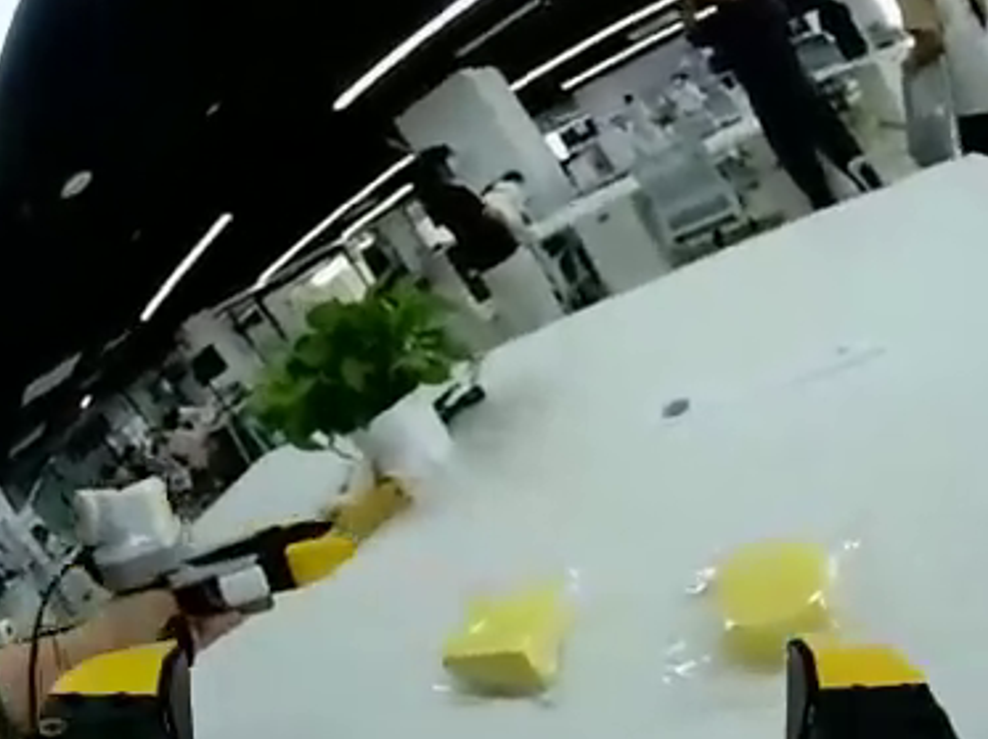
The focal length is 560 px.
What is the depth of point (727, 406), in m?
0.579
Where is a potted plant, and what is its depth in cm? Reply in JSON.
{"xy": [345, 382], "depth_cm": 75.9}
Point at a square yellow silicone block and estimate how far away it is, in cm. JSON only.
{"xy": [504, 652], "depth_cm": 38.7}
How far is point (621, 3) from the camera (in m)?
4.865
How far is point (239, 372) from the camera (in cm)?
563.9
